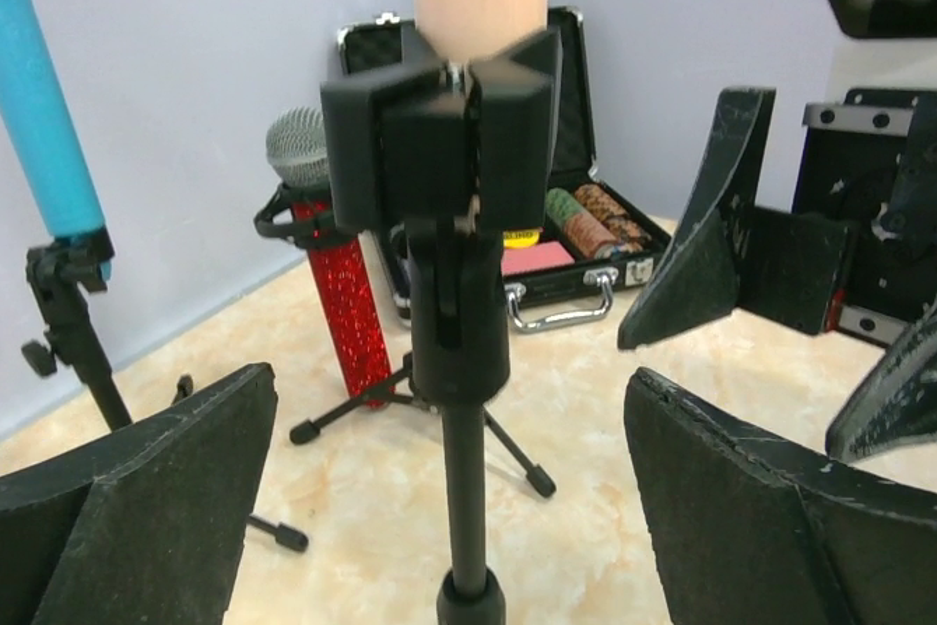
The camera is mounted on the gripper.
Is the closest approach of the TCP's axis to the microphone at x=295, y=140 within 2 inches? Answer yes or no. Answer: No.
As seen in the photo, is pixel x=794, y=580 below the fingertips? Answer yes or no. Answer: Yes.
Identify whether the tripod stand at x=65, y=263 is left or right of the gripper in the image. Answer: Left.
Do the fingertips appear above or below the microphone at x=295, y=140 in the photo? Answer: Below.
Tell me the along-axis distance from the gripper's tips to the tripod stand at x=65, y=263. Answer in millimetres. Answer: 148 millimetres.
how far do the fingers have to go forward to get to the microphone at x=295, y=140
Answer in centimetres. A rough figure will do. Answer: 24 centimetres.
